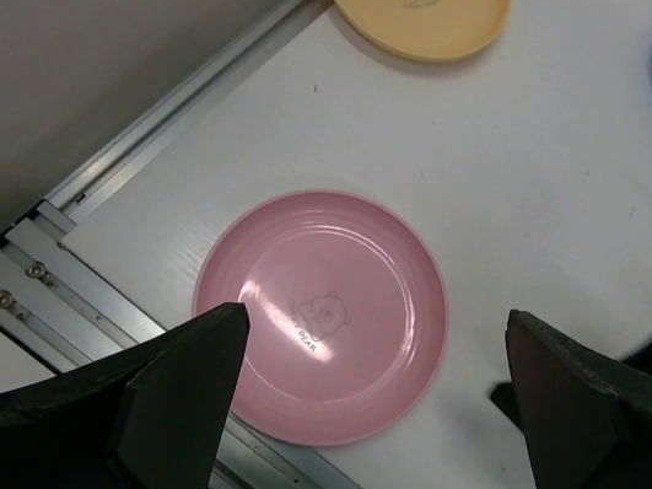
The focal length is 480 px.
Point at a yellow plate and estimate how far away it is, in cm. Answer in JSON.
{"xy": [424, 12], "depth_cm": 48.8}
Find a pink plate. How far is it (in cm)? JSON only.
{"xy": [339, 286], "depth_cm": 40.0}
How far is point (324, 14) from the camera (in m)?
0.460
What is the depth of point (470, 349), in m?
0.423
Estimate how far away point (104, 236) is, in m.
0.366
